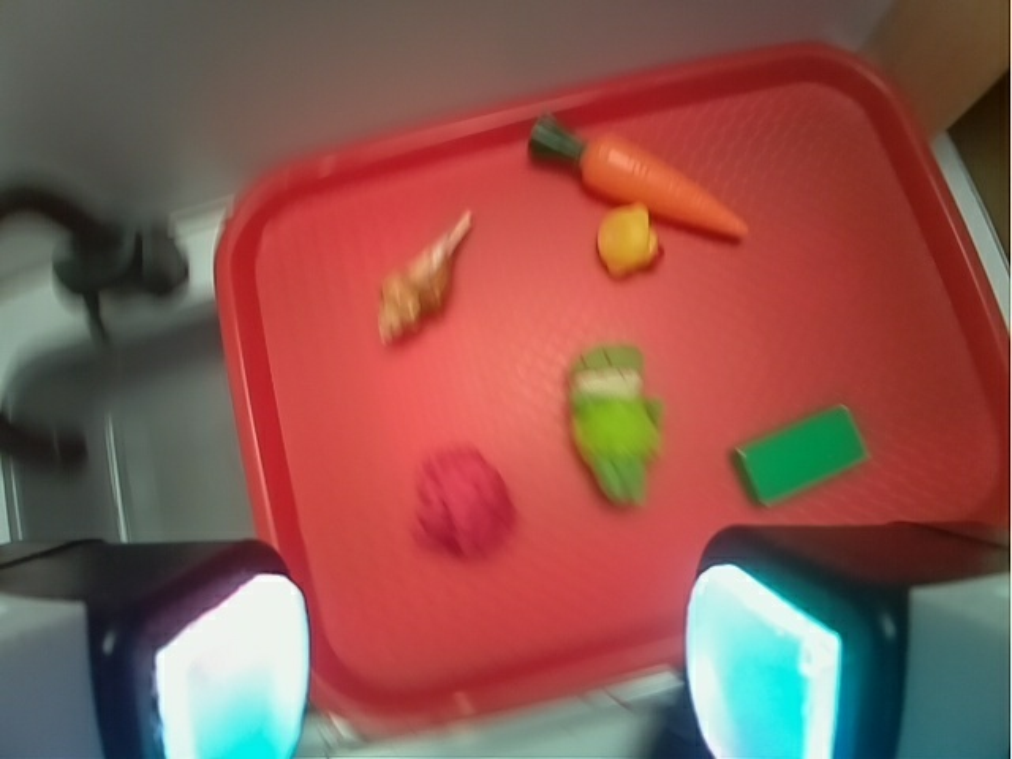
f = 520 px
Input: Rotate the picture so its right edge becomes the top. Is the shell at pixel column 422, row 285 now above or below the yellow toy at pixel column 628, row 241?
Output: below
Input: If you tore the picture into two strips with a vertical tear separating the shell at pixel column 422, row 285 from the yellow toy at pixel column 628, row 241, which strip would the yellow toy at pixel column 628, row 241 be on, the right or left strip?
Output: right
